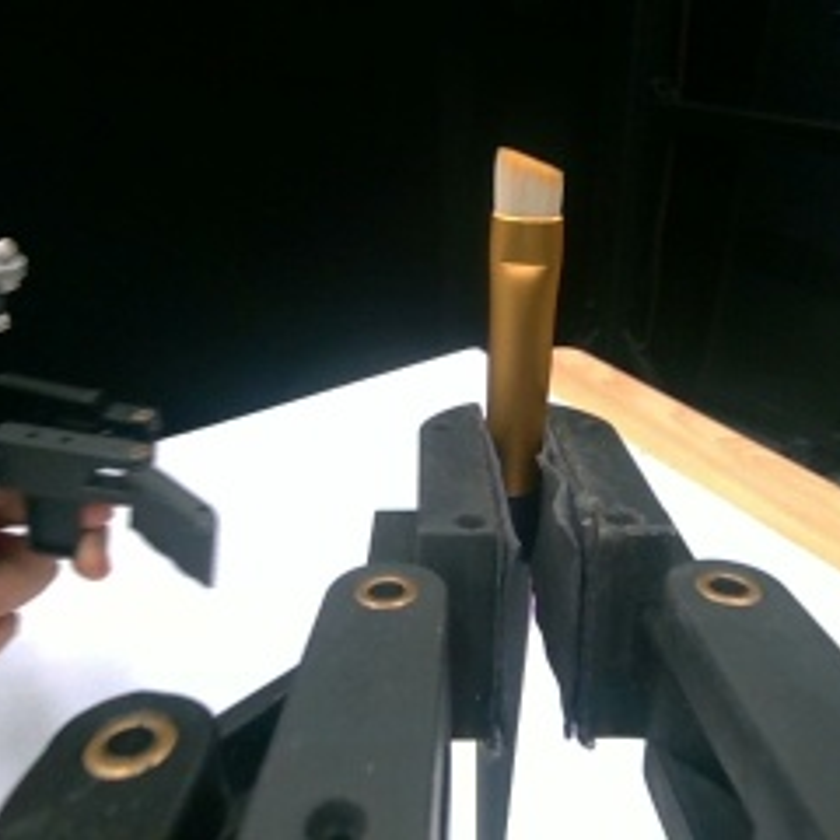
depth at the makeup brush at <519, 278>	9 centimetres
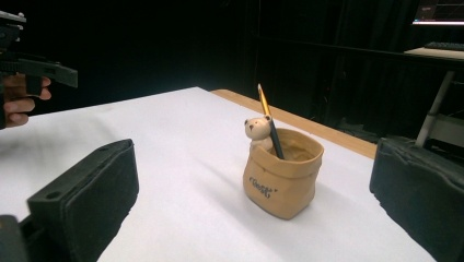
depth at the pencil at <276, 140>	28 centimetres
